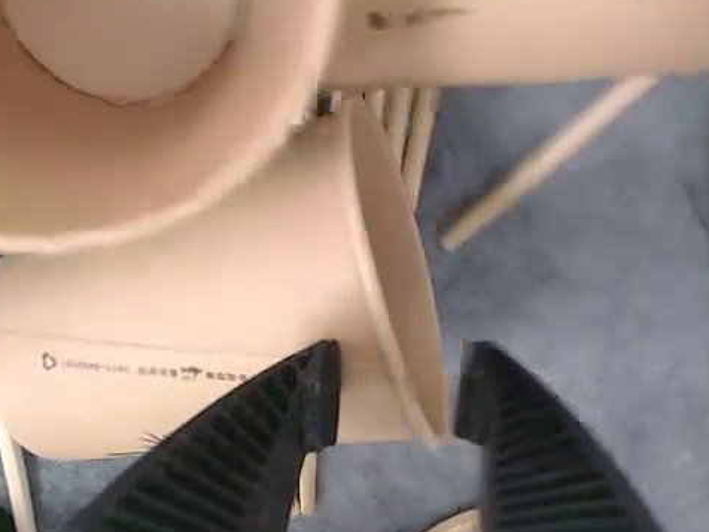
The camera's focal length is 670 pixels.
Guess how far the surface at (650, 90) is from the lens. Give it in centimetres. 17.0cm
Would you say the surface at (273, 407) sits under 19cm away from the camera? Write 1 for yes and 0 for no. 1
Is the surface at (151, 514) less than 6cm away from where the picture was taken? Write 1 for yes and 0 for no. 0
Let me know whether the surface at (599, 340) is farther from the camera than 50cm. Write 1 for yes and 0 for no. 0
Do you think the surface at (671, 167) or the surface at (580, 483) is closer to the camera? The surface at (580, 483)
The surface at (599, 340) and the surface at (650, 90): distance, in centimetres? 7.1cm
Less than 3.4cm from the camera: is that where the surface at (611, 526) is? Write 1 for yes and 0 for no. 0
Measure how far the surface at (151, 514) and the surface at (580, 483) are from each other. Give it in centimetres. 5.7cm
